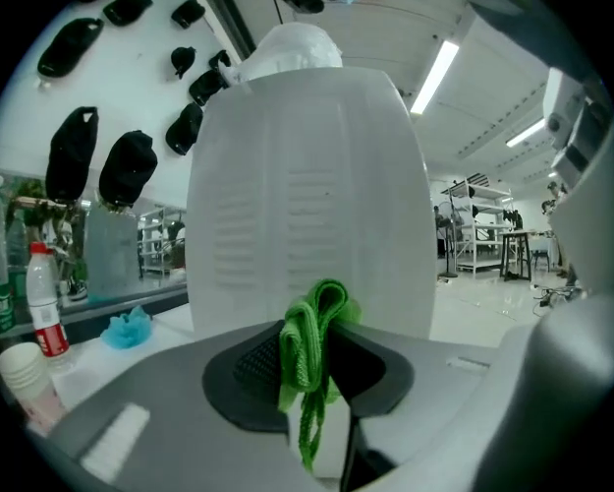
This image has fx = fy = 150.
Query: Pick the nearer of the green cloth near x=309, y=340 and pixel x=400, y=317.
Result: The green cloth near x=309, y=340
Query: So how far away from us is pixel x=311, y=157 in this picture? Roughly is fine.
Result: Around 0.13 metres
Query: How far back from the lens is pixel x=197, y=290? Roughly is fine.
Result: Around 0.14 metres
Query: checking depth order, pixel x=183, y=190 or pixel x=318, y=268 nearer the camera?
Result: Pixel x=318, y=268
